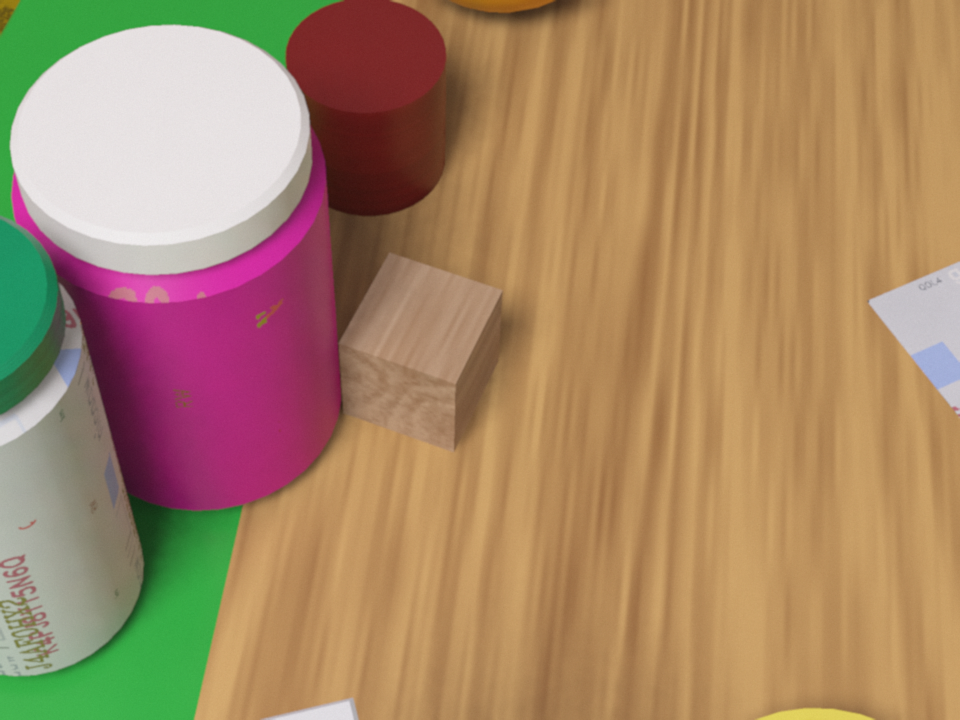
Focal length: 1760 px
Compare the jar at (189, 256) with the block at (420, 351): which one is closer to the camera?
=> jar
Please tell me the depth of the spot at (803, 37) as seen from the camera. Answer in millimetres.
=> 627
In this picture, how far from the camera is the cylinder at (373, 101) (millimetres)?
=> 537
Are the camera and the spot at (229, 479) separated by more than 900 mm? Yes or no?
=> no
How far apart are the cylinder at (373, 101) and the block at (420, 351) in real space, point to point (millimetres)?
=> 87
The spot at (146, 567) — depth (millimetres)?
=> 498
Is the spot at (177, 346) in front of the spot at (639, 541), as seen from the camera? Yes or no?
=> yes
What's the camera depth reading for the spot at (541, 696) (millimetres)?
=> 478
